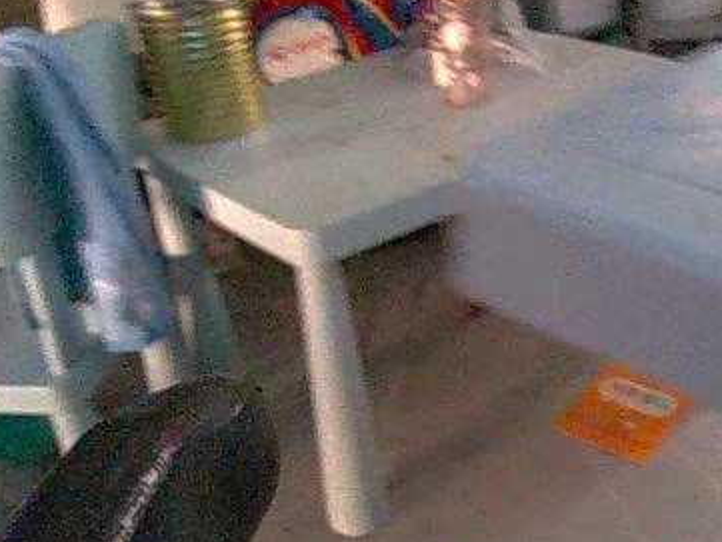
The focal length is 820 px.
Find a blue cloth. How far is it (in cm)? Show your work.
Position in the image: (107, 235)
Edge pixels: (20, 29), (145, 345)
Apparent size = sqrt((145 - 20)^2 + (345 - 29)^2) = 340 px
Real size ≈ 34.5 cm
Distance = focal length * real size / apparent size = 820 * 34.5 / 340 = 83.2 cm
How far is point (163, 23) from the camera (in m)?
0.964
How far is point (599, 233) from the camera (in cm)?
21.6
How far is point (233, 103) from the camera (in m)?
1.029
